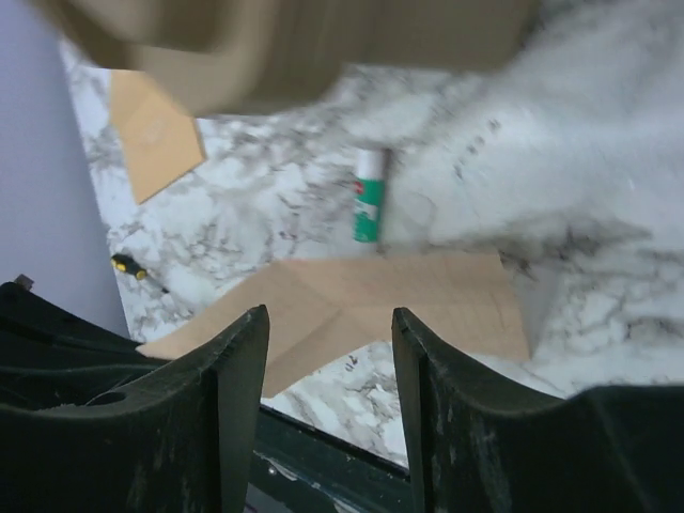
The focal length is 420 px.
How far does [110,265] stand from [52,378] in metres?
0.650

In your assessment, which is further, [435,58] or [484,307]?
[484,307]

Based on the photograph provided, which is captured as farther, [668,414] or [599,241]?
[599,241]

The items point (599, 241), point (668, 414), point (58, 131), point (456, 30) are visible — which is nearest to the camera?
point (668, 414)

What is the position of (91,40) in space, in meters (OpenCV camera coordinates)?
(-0.077, -0.067, 0.126)

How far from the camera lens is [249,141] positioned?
411mm

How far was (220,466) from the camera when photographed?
3.56 inches

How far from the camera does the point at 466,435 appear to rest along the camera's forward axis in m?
0.054

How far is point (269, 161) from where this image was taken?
397mm

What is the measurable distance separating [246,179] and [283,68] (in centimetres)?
33.8

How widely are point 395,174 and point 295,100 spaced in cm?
19.2

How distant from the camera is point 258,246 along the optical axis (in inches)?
17.39

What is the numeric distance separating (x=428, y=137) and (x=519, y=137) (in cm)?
6.1

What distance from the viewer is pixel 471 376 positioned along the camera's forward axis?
0.083m

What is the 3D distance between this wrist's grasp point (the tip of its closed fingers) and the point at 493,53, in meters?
0.153

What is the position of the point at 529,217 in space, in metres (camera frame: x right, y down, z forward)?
(0.109, -0.025, 0.248)

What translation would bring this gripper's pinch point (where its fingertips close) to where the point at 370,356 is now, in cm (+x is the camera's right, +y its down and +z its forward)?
(2.8, 6.5, 21.6)

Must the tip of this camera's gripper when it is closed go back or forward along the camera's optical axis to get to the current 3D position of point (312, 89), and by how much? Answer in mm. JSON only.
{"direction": "back", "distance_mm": 32}

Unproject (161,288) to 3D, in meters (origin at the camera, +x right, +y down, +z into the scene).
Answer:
(-0.281, 0.044, 0.640)

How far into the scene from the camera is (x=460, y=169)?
0.270 m

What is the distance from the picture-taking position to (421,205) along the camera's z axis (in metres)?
0.296

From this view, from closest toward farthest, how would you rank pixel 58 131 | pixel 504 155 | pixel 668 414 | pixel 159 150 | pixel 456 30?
pixel 668 414, pixel 456 30, pixel 504 155, pixel 159 150, pixel 58 131

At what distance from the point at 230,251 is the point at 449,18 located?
0.377m

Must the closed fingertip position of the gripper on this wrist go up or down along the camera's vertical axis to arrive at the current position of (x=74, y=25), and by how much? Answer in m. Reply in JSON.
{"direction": "up", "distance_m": 0.088}

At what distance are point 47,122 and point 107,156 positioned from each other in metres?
0.171

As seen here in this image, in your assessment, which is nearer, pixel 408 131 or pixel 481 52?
pixel 481 52

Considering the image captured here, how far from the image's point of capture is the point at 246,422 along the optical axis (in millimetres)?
113
